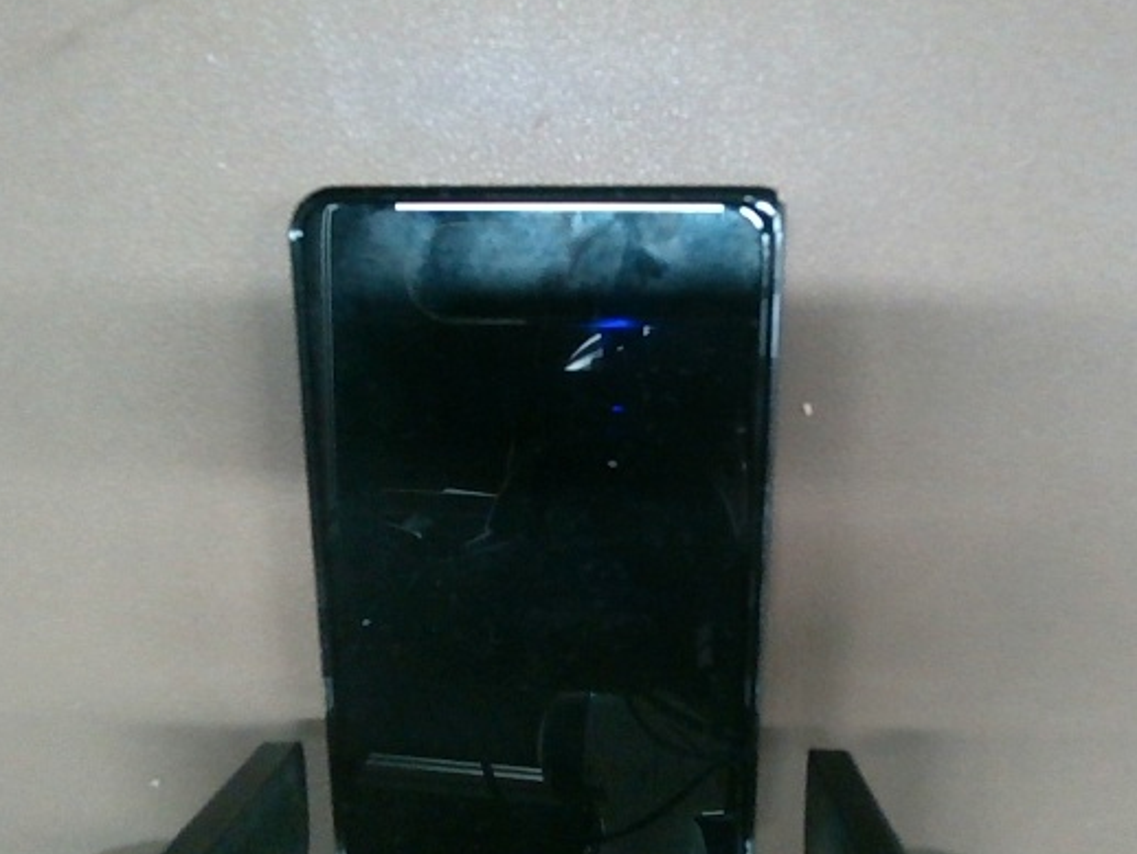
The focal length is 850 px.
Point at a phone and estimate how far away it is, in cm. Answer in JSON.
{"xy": [538, 367], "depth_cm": 12.8}
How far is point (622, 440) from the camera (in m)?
0.13
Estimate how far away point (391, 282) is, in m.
0.13
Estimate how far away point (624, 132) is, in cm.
12.9
